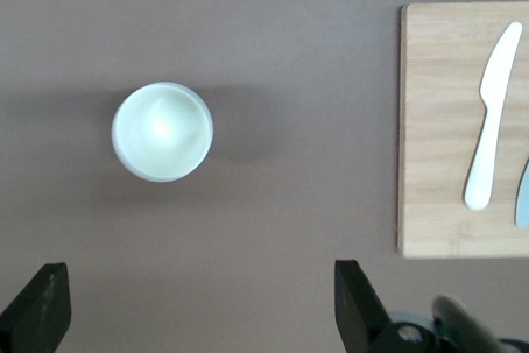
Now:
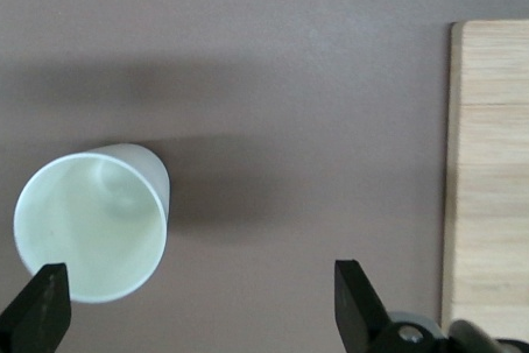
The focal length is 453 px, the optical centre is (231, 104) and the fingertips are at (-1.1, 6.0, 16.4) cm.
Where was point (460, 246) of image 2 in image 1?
[408, 160]
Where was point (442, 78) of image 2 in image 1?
[395, 44]
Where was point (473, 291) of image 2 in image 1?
[418, 194]
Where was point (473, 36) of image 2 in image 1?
[414, 14]
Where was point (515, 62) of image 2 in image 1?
[443, 32]
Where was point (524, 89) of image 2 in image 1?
[450, 50]
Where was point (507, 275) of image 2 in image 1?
[441, 181]
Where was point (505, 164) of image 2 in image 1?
[437, 103]
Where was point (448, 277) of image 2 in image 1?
[401, 185]
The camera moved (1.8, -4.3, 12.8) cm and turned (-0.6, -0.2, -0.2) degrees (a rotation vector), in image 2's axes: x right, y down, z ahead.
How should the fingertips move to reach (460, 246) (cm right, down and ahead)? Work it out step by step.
Match in image 1: (408, 160)
Lens distortion: small
Without the rotation = (408, 160) rotated by (0.6, 0.2, 0.2) degrees = (409, 156)
Shift in y = 156 - 246 = -90 px
Pixels from centre = 156 - 104 = 52 px
Depth = (focal length * move down - pixels from centre * move ahead) / shift = (453 * (-4.3) - 52 * 12.8) / (-90) = (-1947.9 - 665.6) / (-90) = -2613.5 / (-90) = 29.0 cm
Right of the camera ≈ 14.8 cm
Down from the camera ≈ 9.2 cm
Offset = (right, down, depth) - fingertips = (14.8, 9.2, 29.0) - (-1.1, 6.0, 16.4) = (15.9, 3.2, 12.6) cm
Between the fingers? no
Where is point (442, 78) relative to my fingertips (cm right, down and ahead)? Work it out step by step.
Match in image 1: (395, 44)
Lens distortion: small
Without the rotation = (395, 44) rotated by (0.6, 0.2, 0.2) degrees = (397, 40)
Shift in x = 397 - 442 = -45 px
Pixels from centre = 397 - 231 = 166 px
Depth = (focal length * move right - pixels from centre * move ahead) / shift = (453 * 1.8 - 166 * 12.8) / (-45) = (815.4 - 2124.8) / (-45) = -1309.4 / (-45) = 29.1 cm
Right of the camera = (x - centre x) * depth / focal length = (442 - 231) * 29.1 / 453 = 13.6 cm
Down from the camera = (y - centre y) * depth / focal length = (78 - 104) * 29.1 / 453 = -1.7 cm
Offset = (right, down, depth) - fingertips = (13.6, -1.7, 29.1) - (-1.1, 6.0, 16.4) = (14.7, -7.7, 12.7) cm
Between the fingers? no
